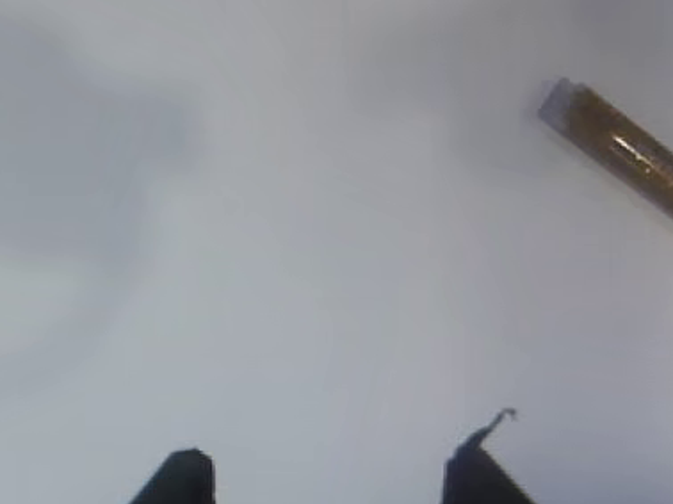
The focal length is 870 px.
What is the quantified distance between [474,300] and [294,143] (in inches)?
2.93

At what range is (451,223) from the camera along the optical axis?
27.0 centimetres

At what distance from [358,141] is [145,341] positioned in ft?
0.284

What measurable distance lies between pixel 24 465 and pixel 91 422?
0.023 m

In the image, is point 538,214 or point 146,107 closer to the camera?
point 146,107

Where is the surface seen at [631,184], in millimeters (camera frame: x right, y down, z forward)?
(91, -21, 274)

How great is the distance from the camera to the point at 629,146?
0.871 ft

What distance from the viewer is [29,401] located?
25.3 centimetres

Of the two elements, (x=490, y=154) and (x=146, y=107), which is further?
(x=490, y=154)

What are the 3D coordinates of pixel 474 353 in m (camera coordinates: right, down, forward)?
(0.043, 0.032, 0.276)

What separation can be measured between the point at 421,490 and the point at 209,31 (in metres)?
0.155

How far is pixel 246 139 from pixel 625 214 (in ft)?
0.399

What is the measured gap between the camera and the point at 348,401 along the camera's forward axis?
27.0 cm

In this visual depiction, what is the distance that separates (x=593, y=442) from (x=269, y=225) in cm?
12.8

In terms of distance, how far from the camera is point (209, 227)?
25.6 centimetres

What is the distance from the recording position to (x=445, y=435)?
0.912 ft

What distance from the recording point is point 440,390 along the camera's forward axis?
0.276 m

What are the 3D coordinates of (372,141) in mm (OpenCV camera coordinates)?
(11, -33, 262)

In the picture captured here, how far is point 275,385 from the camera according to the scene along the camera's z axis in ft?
0.872

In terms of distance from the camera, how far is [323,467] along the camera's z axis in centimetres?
27.2
